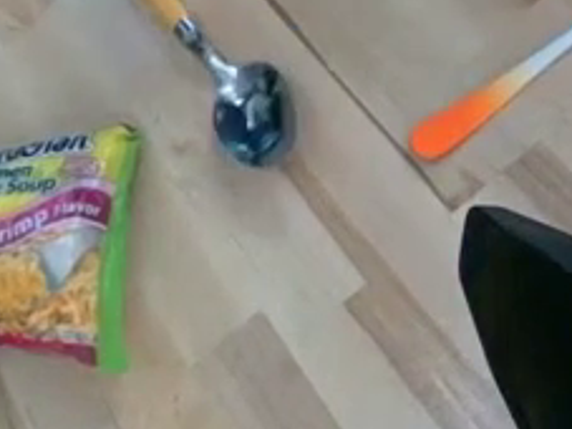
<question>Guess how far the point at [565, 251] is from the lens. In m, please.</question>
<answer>The point at [565, 251] sits about 0.101 metres away.</answer>
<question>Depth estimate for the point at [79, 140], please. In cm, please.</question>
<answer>That's 38.4 centimetres.</answer>
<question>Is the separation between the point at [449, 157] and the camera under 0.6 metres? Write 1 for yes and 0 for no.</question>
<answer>1</answer>
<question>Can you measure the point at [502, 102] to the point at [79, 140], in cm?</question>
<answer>19.0 centimetres</answer>
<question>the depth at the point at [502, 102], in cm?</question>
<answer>About 33.9 centimetres.</answer>
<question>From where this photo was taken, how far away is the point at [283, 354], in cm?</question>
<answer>It's about 35.6 centimetres away.</answer>
